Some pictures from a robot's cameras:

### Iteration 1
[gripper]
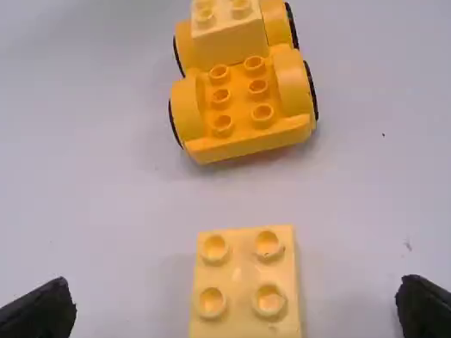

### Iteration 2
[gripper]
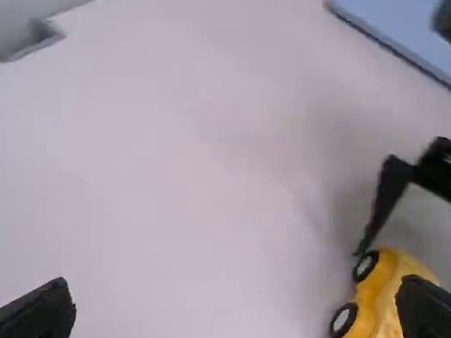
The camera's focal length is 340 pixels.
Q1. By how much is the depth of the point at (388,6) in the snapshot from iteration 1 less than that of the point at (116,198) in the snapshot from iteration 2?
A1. 6.1 cm.

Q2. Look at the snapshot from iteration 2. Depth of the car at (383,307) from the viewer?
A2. 21.1 cm.

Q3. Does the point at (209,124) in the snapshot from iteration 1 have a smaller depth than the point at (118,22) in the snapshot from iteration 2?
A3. Yes.

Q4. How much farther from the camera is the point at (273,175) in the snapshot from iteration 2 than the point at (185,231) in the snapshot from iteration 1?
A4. 15.4 cm.

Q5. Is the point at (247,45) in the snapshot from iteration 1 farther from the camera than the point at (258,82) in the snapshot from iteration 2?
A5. No.

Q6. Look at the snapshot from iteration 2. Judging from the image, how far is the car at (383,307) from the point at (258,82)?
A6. 24.1 cm.

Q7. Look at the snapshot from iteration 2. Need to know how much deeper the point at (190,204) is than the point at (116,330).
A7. 5.8 cm.

